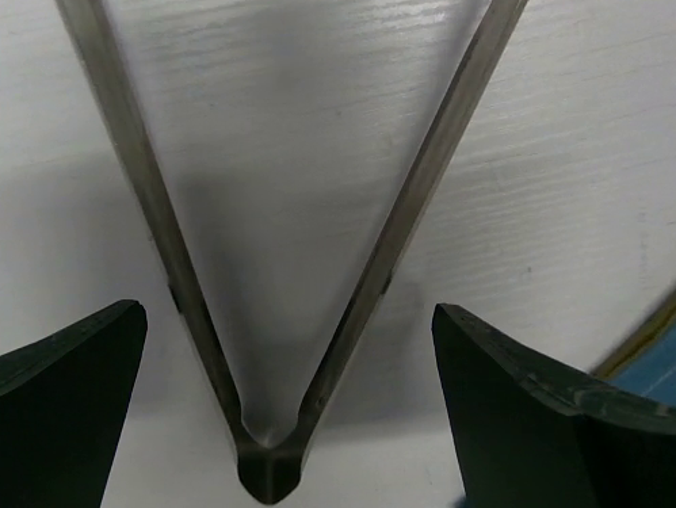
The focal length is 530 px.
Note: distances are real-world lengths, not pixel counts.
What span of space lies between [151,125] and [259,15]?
0.04 m

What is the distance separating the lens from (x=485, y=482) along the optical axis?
10.9 cm

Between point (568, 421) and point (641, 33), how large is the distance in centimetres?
11.3

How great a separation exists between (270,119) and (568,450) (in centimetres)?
10.6

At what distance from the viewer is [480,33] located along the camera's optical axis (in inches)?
5.40

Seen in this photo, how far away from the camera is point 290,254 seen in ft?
0.52

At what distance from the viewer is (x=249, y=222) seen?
0.15 m

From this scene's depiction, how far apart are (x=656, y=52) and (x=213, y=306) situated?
5.57 inches

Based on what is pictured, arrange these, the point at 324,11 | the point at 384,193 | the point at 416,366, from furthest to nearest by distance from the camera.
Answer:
the point at 416,366 → the point at 384,193 → the point at 324,11

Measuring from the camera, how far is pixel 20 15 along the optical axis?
0.422ft

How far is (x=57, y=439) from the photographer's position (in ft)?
0.32

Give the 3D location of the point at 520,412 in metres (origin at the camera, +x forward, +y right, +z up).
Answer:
(0.091, 0.031, -0.027)

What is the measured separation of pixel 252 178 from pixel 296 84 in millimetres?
28

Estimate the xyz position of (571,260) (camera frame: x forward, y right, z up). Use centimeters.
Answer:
(16.5, 7.0, -0.2)

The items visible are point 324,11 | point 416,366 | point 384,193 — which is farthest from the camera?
point 416,366

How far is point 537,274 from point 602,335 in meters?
0.03

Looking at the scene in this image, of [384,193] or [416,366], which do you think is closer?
[384,193]

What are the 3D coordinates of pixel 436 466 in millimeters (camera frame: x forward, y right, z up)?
(197, 36, -78)

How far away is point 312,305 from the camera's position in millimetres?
166

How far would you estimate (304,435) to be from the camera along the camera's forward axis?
18.7 centimetres

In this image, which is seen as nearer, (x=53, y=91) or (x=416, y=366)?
(x=53, y=91)

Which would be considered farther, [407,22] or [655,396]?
[655,396]

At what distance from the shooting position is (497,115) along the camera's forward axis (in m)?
0.15
